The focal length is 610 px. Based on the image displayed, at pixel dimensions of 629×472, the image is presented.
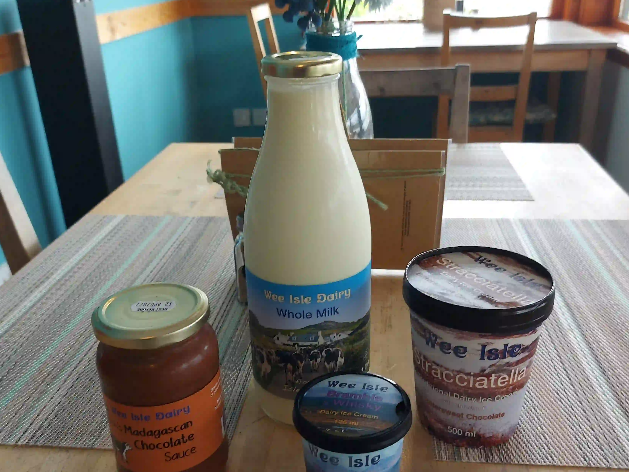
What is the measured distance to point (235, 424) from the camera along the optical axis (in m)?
0.50

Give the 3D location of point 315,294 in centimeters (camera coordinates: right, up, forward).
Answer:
(0, -4, 43)

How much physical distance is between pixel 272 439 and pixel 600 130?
2426 millimetres

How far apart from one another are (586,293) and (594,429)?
0.79 ft

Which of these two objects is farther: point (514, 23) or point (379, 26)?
point (379, 26)

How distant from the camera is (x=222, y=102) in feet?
10.0

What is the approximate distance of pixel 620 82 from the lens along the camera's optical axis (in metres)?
2.33

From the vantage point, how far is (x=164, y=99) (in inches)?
104

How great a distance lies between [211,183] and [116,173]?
77 centimetres

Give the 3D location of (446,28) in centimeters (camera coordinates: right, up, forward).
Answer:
(47, 73, 218)

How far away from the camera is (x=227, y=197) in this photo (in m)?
0.71

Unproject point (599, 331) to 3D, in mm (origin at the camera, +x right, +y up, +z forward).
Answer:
(288, -96, 610)

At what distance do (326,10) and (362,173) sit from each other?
214 millimetres

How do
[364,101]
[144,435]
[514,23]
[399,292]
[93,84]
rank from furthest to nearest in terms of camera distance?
[514,23] → [93,84] → [364,101] → [399,292] → [144,435]

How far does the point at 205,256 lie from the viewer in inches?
31.5

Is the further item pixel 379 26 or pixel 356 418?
pixel 379 26

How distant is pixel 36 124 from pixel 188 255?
3.43 ft

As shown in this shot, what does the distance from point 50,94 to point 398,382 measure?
1.37 meters

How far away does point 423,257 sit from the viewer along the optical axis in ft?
1.60

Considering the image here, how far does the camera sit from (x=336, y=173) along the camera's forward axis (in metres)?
0.44

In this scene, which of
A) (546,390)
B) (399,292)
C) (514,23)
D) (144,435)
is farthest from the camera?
(514,23)

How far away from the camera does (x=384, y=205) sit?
657 mm

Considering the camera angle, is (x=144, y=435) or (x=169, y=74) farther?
(x=169, y=74)
